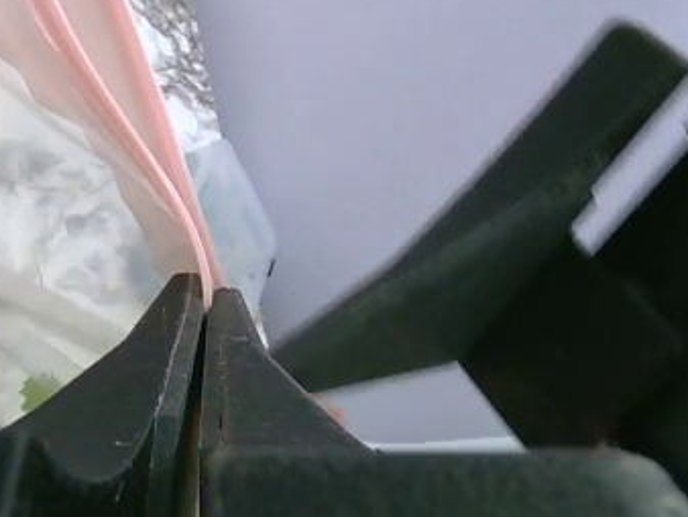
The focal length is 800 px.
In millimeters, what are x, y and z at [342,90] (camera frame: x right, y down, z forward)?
(-2, -182, 861)

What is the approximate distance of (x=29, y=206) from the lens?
0.548 m

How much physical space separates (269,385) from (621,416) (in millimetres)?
129

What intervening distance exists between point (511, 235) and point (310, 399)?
0.346 ft

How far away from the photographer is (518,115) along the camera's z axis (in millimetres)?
814

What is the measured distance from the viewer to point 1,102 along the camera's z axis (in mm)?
535

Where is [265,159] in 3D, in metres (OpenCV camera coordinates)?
(-0.090, -0.112, 0.893)

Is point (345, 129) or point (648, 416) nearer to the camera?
point (648, 416)

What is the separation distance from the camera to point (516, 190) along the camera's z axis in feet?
0.610

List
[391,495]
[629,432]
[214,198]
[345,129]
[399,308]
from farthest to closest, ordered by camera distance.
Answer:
[345,129] → [214,198] → [629,432] → [399,308] → [391,495]

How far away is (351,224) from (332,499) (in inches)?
33.20

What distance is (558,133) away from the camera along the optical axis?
188 millimetres

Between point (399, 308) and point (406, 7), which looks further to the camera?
point (406, 7)

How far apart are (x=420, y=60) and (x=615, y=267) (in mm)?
663

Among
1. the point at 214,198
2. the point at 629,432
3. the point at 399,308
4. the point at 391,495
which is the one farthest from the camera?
the point at 214,198

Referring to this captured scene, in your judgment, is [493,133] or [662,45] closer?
[662,45]

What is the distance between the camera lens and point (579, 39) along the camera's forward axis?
78.8cm

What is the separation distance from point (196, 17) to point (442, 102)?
0.994ft

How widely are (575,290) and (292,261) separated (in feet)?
2.303

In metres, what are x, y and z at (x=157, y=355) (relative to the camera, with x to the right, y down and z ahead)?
(-0.024, 0.013, 0.102)

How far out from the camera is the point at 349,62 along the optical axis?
0.856 metres

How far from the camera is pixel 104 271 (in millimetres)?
618

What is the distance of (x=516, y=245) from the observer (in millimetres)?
192
